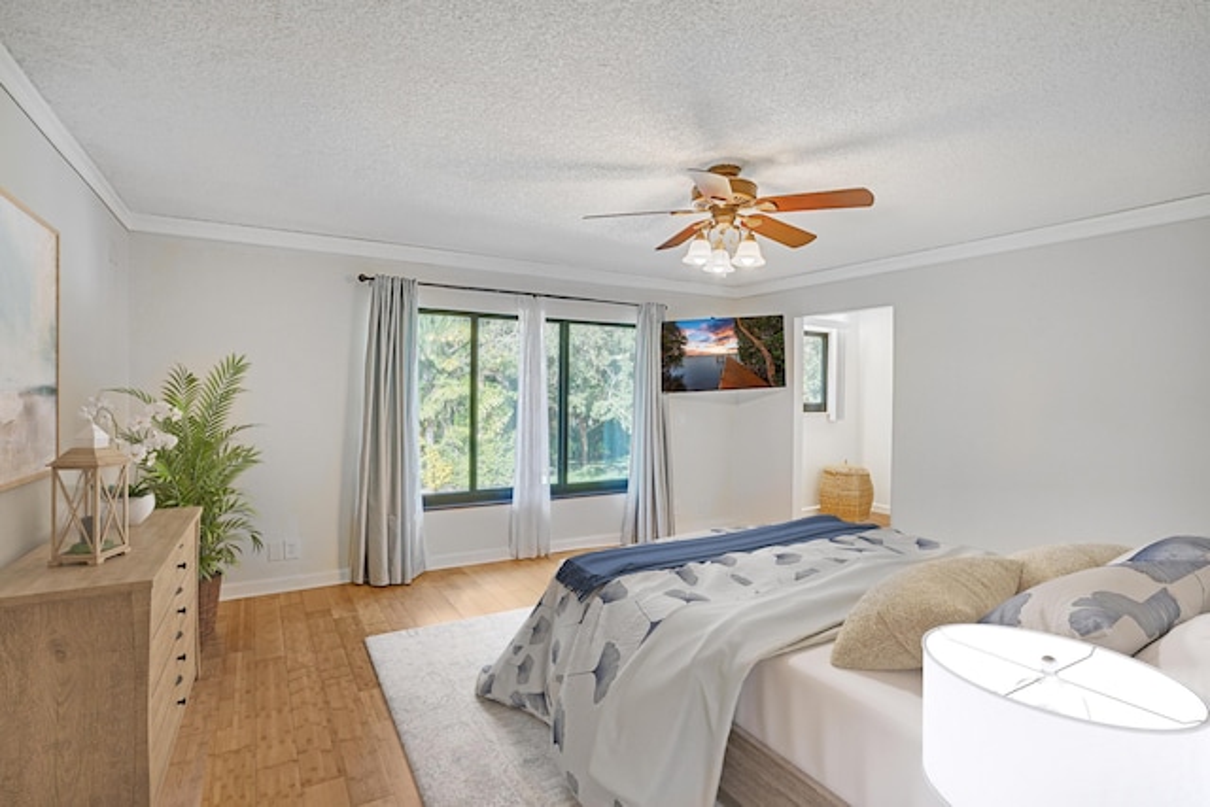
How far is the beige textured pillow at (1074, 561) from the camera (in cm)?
199.0
